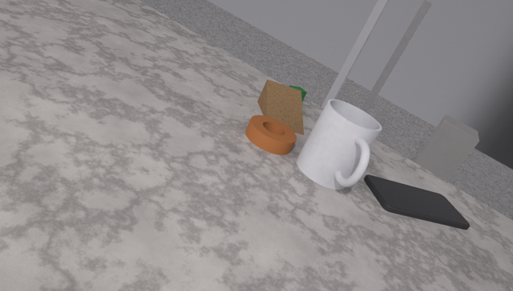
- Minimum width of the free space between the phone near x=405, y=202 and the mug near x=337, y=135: 1.3 in
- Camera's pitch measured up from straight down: 64°
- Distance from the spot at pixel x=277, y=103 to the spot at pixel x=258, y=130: 4.7 in
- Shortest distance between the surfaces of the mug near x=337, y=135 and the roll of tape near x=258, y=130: 0.5 in
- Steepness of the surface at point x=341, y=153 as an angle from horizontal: 90°
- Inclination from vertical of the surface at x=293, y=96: 62°
